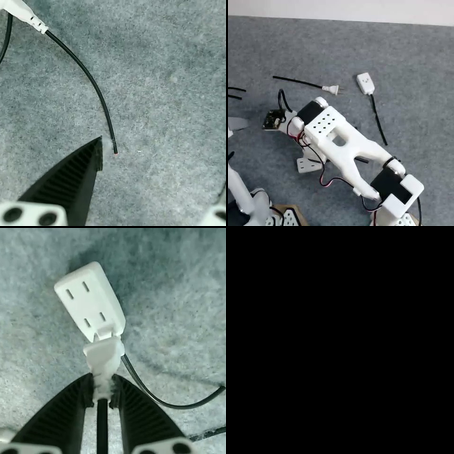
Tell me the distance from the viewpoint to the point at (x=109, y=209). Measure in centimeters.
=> It's roughly 20.7 centimetres from the lens.
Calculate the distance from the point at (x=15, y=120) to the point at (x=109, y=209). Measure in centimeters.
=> Just about 12.5 centimetres.
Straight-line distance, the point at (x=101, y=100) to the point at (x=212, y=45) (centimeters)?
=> The distance is about 10.5 centimetres.
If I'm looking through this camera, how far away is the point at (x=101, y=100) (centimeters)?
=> 19.1 centimetres from the camera.
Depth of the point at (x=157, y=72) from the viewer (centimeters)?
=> Approximately 18.7 centimetres.
